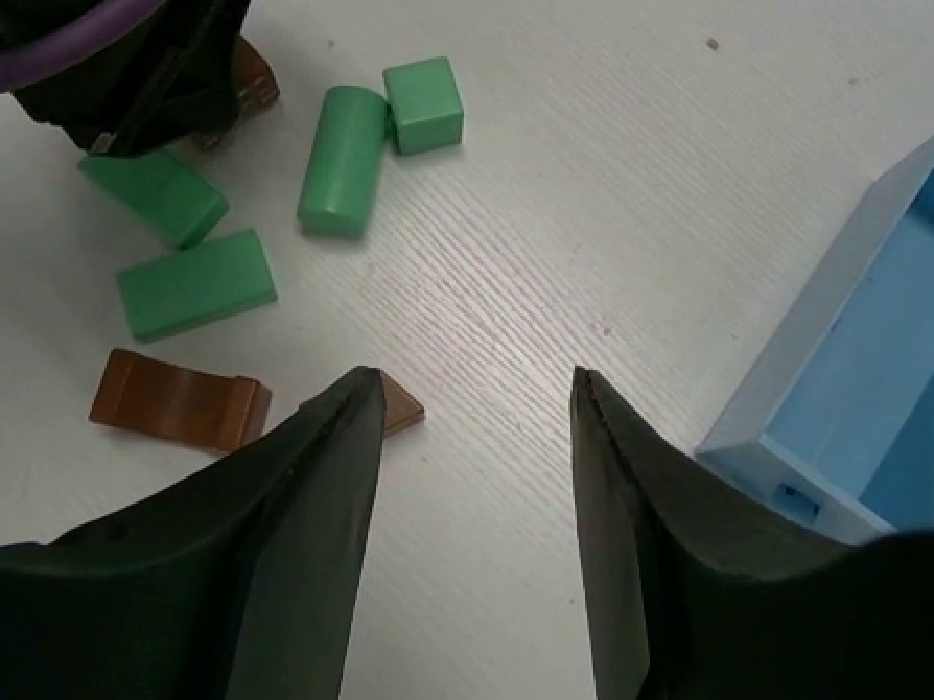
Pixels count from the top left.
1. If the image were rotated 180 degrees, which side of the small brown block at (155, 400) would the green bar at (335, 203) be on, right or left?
Left.
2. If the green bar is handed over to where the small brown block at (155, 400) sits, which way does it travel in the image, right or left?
Left.
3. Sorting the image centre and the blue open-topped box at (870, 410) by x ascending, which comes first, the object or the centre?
The centre.
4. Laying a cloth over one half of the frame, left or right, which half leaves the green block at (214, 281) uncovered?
Right.
